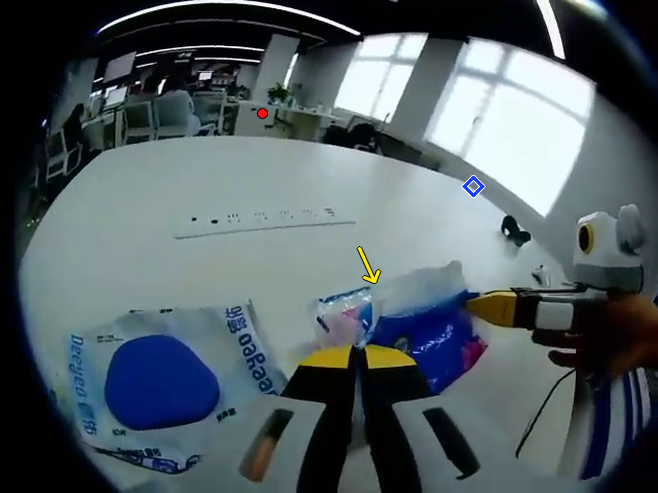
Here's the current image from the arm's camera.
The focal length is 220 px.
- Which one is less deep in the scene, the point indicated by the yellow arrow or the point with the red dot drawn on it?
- The point indicated by the yellow arrow
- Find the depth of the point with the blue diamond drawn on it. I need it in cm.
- About 204.3 centimeters
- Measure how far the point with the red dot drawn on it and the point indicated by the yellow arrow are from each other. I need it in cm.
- About 296.1 centimeters
